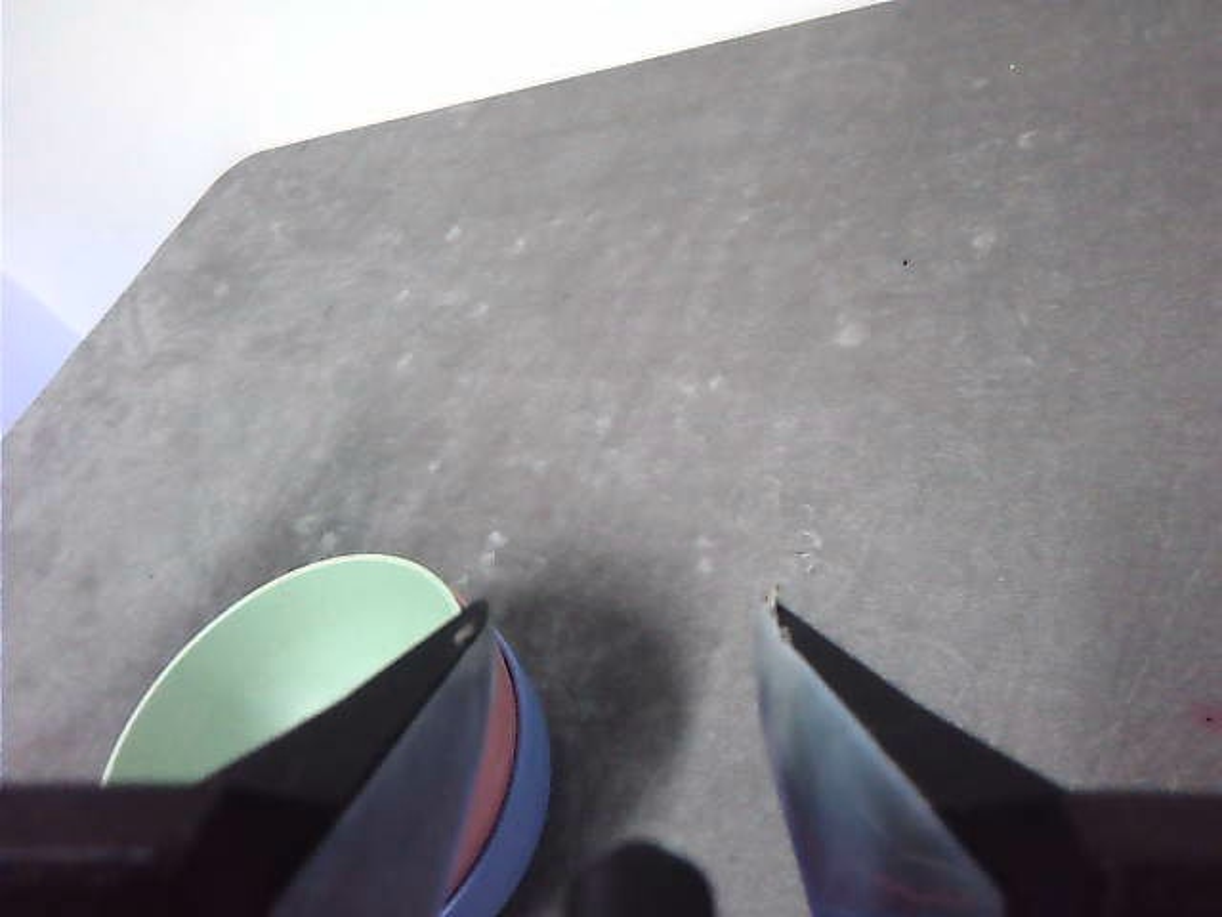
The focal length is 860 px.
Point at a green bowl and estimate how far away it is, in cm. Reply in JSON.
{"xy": [287, 658], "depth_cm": 36.7}
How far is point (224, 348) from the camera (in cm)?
72.2
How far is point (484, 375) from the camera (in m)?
0.565
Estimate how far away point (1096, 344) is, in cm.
39.6
